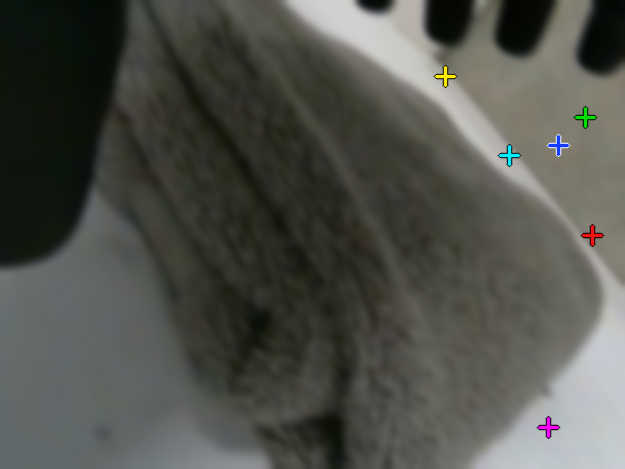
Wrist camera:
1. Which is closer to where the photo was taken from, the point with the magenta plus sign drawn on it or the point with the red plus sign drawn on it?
point with the magenta plus sign drawn on it
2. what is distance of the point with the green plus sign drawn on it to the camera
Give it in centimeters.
72
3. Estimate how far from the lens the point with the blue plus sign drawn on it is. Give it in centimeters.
74
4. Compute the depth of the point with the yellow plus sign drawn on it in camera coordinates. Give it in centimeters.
83
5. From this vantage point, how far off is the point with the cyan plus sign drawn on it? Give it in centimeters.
73
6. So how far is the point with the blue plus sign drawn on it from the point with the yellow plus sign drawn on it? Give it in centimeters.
20
